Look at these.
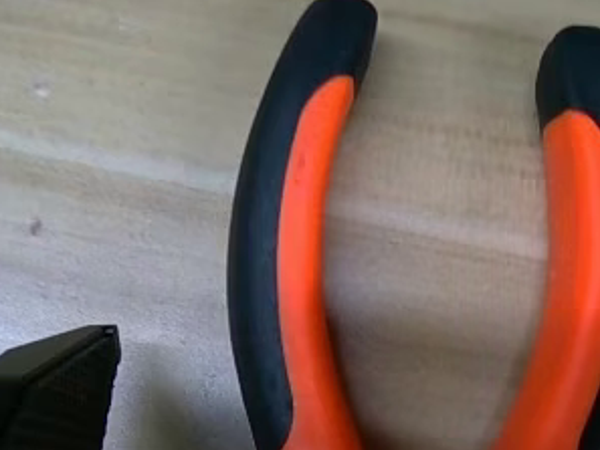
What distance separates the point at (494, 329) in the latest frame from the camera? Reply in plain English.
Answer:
It's roughly 12.1 centimeters from the lens.
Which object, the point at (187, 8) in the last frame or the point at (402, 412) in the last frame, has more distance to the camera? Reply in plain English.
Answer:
The farther one is the point at (187, 8) in the last frame.
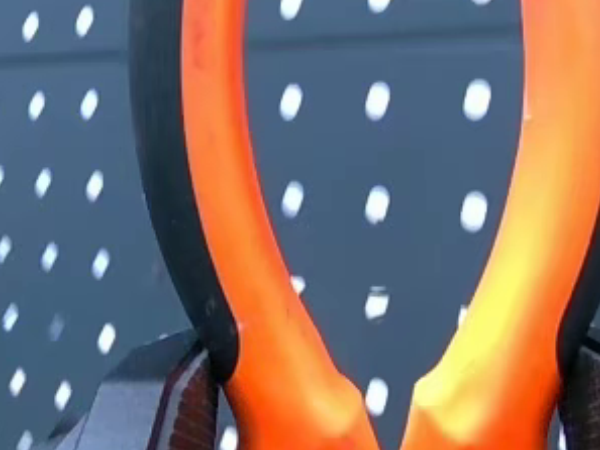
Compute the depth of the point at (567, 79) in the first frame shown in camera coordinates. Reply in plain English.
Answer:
Roughly 12.2 centimeters.
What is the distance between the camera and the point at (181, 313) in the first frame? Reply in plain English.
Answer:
12.2 centimeters.
